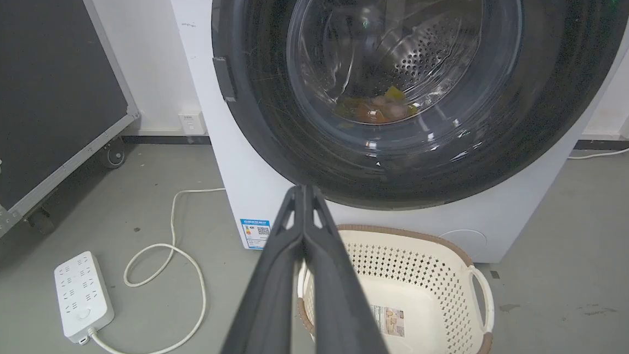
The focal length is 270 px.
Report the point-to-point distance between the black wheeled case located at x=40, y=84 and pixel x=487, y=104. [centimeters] 108.0cm
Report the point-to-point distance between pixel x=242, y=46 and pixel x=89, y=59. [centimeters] 85.7cm
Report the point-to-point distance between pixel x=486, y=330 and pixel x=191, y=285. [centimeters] 60.7cm
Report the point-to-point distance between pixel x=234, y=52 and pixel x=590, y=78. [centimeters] 44.5cm
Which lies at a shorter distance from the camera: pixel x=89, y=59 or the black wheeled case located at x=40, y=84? The black wheeled case located at x=40, y=84
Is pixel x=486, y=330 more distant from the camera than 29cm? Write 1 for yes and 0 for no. 1
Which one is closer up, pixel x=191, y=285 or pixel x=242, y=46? Pixel x=242, y=46
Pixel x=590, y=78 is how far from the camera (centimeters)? 31.1cm
